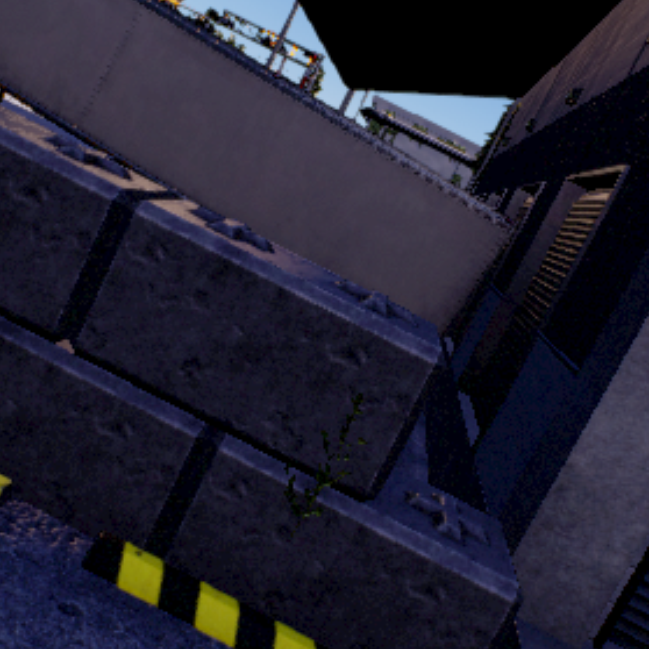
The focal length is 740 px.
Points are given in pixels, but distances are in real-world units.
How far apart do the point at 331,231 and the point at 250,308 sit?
30.1 feet

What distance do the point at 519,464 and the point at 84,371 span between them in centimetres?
386

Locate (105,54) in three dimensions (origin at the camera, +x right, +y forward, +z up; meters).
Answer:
(-3.91, 13.13, 4.85)

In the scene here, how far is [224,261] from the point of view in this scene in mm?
4115

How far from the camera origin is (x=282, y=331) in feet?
13.6

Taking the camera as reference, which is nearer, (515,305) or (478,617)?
(478,617)

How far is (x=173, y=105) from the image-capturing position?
13135 mm

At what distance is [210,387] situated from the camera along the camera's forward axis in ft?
13.9

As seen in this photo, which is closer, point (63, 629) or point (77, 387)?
point (63, 629)

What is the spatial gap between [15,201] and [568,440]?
378cm

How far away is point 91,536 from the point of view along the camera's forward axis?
447 centimetres

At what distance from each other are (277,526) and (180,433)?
0.77 metres

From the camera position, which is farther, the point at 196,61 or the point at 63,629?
the point at 196,61

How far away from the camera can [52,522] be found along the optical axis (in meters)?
4.37

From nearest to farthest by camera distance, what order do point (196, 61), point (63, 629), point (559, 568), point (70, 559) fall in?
1. point (63, 629)
2. point (70, 559)
3. point (559, 568)
4. point (196, 61)

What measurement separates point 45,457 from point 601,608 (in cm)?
368

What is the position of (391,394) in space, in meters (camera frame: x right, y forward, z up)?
(0.37, 4.12, -0.37)

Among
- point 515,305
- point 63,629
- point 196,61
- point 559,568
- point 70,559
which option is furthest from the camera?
point 196,61

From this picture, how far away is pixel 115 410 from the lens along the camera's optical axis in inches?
170

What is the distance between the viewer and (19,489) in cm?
447

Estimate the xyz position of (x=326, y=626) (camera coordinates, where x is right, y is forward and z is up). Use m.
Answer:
(0.02, 4.39, -1.72)

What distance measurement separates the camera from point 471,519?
473cm

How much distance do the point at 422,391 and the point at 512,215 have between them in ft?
39.7
